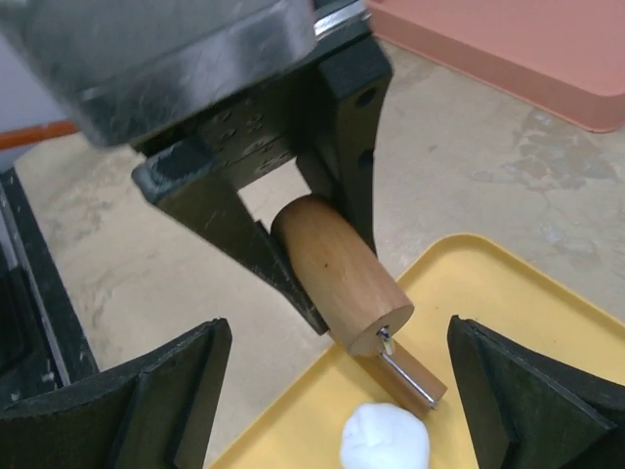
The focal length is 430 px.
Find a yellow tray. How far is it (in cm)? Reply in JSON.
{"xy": [467, 280], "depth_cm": 33.4}
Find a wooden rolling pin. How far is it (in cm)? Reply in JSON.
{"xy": [363, 305], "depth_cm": 14.6}
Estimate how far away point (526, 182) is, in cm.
37.1
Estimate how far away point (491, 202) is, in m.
0.368
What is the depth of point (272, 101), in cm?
12.5
